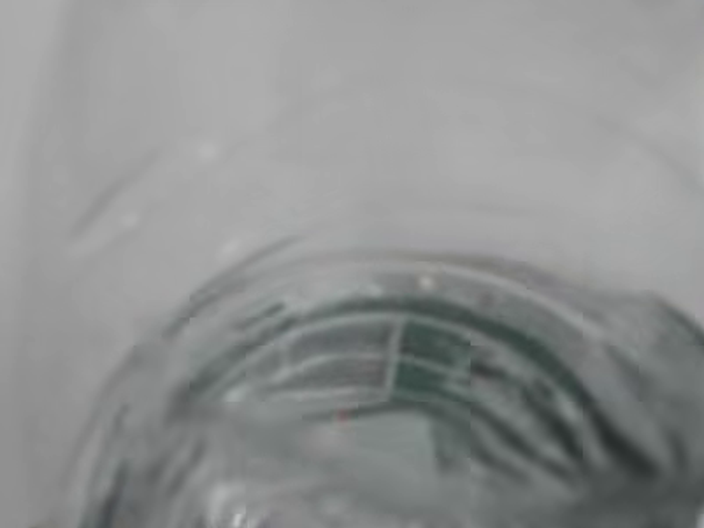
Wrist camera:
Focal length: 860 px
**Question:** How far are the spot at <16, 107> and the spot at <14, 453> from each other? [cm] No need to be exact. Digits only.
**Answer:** 15

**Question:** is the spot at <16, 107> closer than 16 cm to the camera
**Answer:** No

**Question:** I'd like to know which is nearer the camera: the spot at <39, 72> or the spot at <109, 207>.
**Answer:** spot at <109, 207>

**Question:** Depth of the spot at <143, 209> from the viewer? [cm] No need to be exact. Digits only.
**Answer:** 26

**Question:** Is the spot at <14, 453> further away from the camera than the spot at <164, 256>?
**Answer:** No

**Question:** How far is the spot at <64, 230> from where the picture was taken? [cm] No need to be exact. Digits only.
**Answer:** 25

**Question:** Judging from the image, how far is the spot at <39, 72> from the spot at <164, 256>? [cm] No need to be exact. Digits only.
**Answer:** 12

